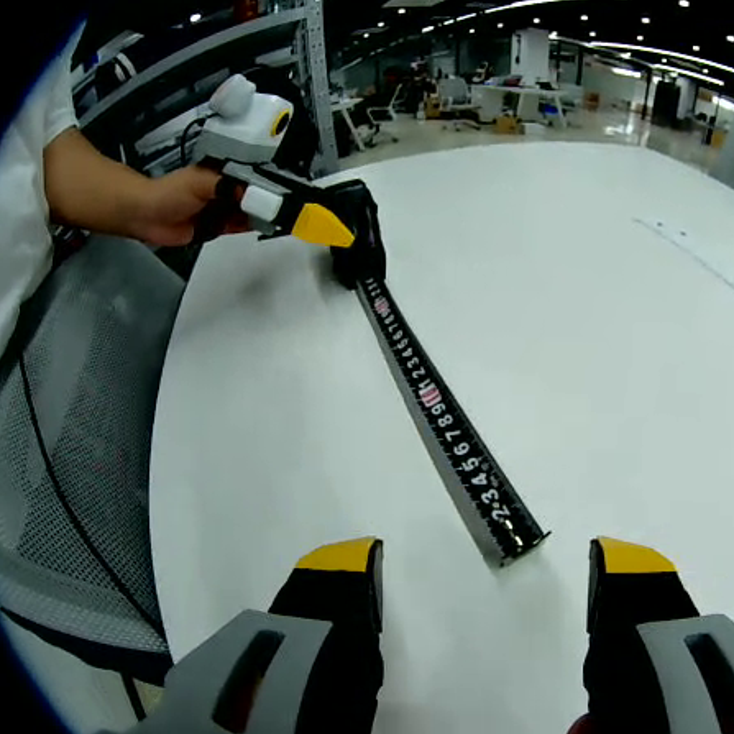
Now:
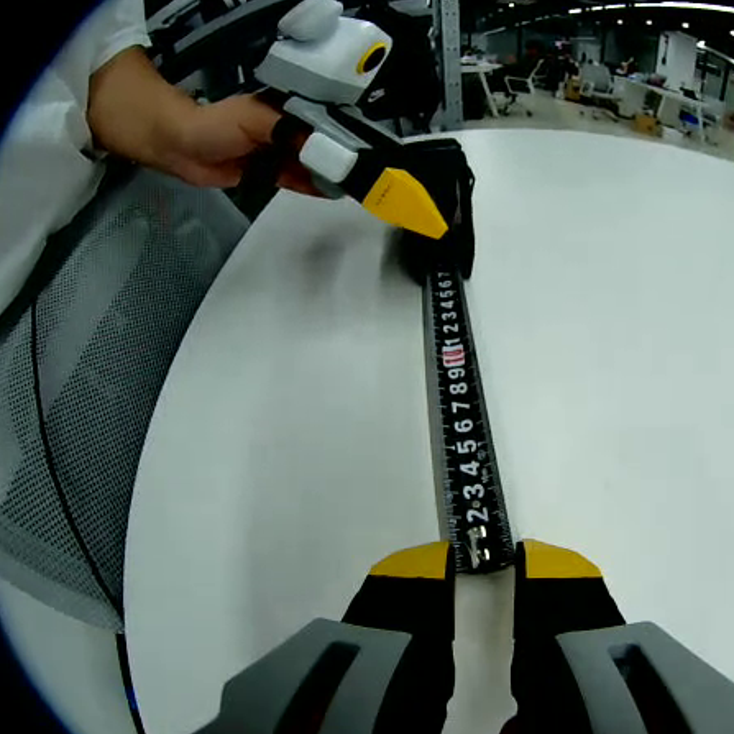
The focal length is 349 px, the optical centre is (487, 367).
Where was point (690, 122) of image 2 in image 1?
[550, 112]
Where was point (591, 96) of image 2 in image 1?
[451, 109]
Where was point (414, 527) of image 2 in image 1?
[414, 433]
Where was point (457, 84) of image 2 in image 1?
[330, 127]
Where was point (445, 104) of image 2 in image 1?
[321, 148]
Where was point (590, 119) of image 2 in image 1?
[453, 132]
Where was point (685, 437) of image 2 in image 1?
[579, 333]
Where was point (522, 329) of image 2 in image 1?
[444, 298]
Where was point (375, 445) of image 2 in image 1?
[366, 393]
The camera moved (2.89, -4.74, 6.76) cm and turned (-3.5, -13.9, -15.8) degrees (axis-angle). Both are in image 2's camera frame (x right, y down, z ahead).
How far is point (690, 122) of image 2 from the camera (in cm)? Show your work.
In image 1: (550, 112)
Lens distortion: too large to triangulate
Estimated depth ≈ 305.2 cm
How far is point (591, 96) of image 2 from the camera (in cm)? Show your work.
In image 1: (451, 109)
Lens distortion: too large to triangulate
Estimated depth ≈ 356.3 cm
